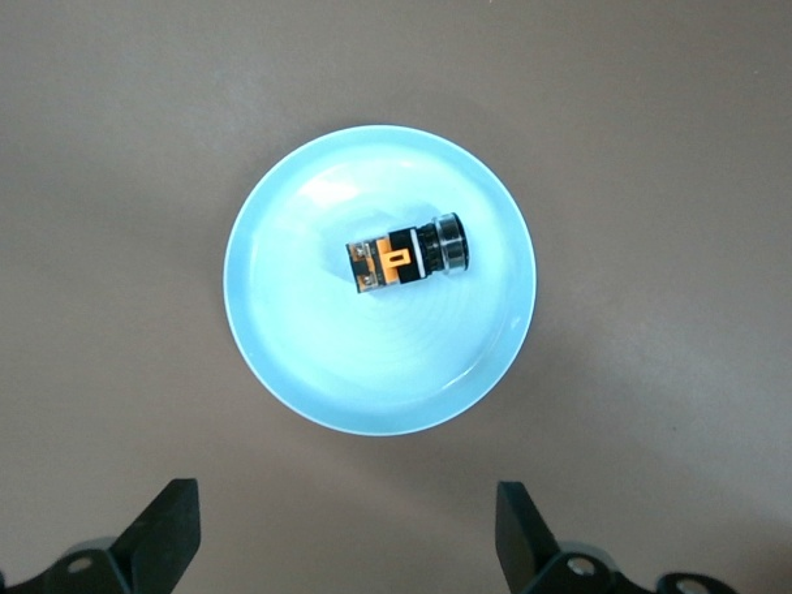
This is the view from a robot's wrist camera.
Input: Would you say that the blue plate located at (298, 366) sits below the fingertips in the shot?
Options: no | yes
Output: no
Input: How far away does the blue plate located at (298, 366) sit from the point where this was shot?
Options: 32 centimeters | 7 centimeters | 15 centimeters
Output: 32 centimeters
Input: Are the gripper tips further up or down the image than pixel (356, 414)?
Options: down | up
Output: down
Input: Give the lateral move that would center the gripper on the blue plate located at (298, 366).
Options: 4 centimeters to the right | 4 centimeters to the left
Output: 4 centimeters to the left
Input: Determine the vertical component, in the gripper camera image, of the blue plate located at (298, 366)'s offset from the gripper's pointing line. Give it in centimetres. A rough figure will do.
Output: 2 centimeters up
